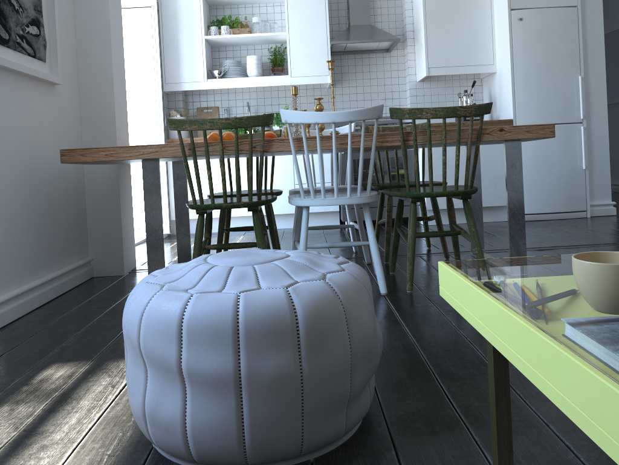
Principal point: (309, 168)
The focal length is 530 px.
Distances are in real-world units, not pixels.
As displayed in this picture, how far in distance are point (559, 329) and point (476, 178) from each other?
5.73 m

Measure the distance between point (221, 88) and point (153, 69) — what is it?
29.6 ft

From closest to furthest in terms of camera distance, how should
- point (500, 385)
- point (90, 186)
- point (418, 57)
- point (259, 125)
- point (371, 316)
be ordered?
point (500, 385), point (371, 316), point (259, 125), point (90, 186), point (418, 57)

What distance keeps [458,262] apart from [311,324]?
13.5 feet

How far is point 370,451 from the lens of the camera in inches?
43.3

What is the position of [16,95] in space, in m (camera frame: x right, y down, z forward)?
(-1.32, -0.33, 2.39)

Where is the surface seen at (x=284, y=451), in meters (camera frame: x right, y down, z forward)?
(-0.05, 0.55, 1.03)

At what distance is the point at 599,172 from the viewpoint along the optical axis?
183 inches

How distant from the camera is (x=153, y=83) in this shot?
13115 millimetres

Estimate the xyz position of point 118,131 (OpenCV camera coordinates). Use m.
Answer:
(-1.12, -0.22, 3.13)

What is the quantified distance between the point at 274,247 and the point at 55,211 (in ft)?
3.82

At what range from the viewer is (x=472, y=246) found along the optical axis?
315cm

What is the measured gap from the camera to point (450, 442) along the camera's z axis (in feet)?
3.67

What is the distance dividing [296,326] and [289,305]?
42 mm

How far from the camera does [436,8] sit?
4846mm

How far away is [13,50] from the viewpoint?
2.39 metres

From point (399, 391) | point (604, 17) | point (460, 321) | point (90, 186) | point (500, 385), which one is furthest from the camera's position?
point (604, 17)

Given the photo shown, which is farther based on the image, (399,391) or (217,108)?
(217,108)

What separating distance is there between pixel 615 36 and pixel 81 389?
7.30 metres

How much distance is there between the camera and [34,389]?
4.95 ft

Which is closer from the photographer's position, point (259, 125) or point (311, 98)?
point (259, 125)

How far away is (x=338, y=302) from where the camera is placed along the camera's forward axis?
1094 millimetres

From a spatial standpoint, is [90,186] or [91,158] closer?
[91,158]
